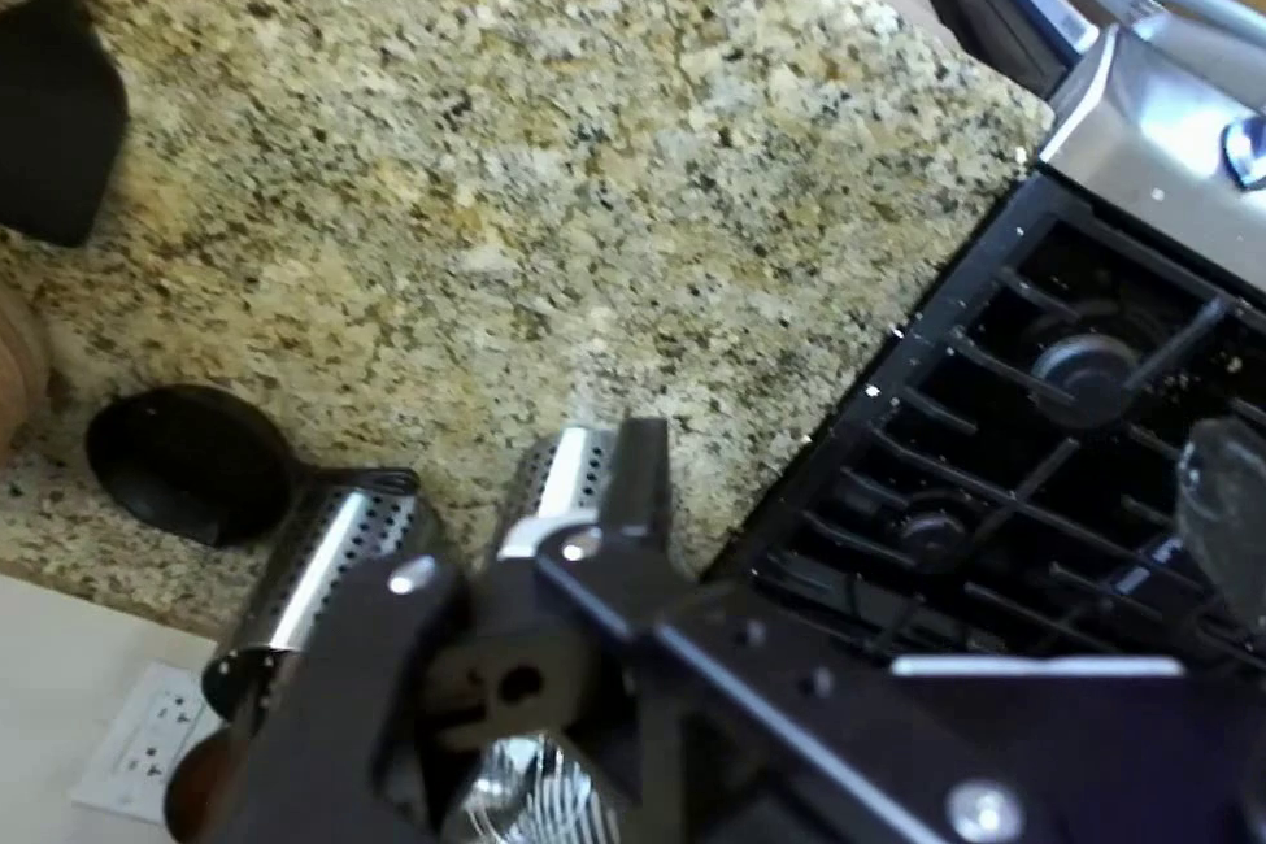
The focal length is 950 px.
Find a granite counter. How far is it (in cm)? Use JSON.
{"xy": [501, 168], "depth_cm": 63.2}
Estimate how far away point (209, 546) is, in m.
0.79
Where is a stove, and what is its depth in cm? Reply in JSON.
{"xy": [1083, 429], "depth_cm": 74.4}
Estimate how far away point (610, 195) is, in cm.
64.3
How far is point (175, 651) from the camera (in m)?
0.74
